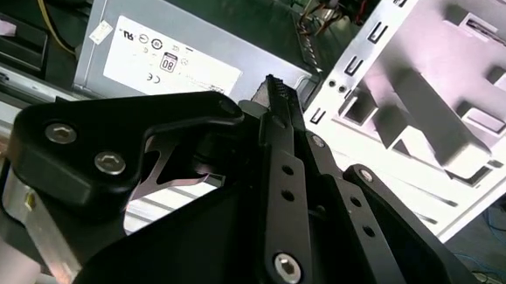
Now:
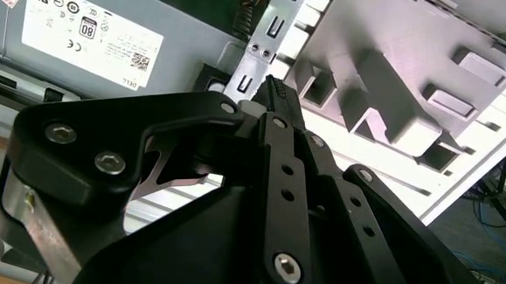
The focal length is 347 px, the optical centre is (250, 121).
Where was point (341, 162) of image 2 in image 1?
hidden
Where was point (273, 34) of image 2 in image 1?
[350, 72]
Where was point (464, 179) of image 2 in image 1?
[491, 191]
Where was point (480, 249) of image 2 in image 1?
[487, 252]
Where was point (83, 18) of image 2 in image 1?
[165, 54]
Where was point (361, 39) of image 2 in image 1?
[400, 60]
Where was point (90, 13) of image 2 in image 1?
[172, 49]
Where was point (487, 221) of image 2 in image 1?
[495, 224]
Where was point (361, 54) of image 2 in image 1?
[399, 74]
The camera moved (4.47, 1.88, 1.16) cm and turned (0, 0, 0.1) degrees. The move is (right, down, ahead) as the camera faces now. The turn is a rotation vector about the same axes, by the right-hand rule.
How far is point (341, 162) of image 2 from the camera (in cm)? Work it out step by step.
Same point in image 1: hidden, so can't triangulate
Estimated depth ≈ 44.4 cm
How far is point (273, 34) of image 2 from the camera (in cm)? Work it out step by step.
Same point in image 1: (350, 72)
Lens distortion: small
With the camera's turn undone = (350, 72) rotated by (0, 0, -0.1) degrees = (350, 72)
Disparity in x = 350 − 273 = 77 px
Pixels from centre = 350 − 250 = 100 px
Depth = (focal length × move right − pixels from centre × move ahead) / disparity = (347 × 4.47 − 100 × 1.16) / 77 = (1551.09 − 116) / 77 = 1435.09 / 77 = 18.6 cm
